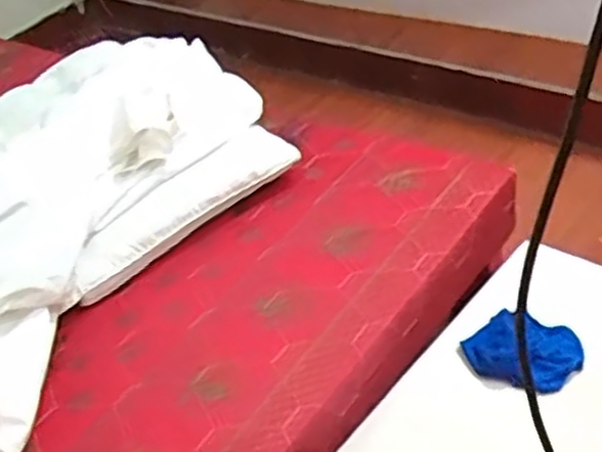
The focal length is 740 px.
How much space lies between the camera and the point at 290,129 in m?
1.323

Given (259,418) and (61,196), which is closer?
(259,418)

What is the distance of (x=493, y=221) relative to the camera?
3.835 feet

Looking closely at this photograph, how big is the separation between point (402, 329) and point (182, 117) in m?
0.476

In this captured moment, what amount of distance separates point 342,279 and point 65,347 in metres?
0.404

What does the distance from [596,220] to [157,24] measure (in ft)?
5.026

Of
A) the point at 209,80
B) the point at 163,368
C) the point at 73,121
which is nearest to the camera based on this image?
the point at 163,368

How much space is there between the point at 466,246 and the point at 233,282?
352mm

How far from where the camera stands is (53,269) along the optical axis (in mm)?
1039

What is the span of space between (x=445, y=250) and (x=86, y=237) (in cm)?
52.3

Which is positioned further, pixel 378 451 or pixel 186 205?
pixel 186 205

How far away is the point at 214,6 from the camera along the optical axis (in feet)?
7.287

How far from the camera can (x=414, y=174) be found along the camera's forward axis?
3.988ft

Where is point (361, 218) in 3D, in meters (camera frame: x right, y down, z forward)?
(0.094, -0.012, 1.149)

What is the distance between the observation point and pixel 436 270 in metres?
1.057

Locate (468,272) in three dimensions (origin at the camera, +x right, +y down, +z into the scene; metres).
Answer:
(0.259, 0.072, 1.145)

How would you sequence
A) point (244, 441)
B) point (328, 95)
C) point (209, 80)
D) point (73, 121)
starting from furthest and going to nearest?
point (328, 95)
point (209, 80)
point (73, 121)
point (244, 441)

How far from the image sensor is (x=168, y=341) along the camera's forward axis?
3.372 ft

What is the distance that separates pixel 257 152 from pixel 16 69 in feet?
2.591

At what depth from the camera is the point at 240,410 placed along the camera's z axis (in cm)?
90.9

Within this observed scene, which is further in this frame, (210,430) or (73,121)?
(73,121)

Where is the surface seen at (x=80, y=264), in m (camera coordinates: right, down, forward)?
(-0.316, 0.055, 1.061)

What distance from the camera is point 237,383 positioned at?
0.942 m
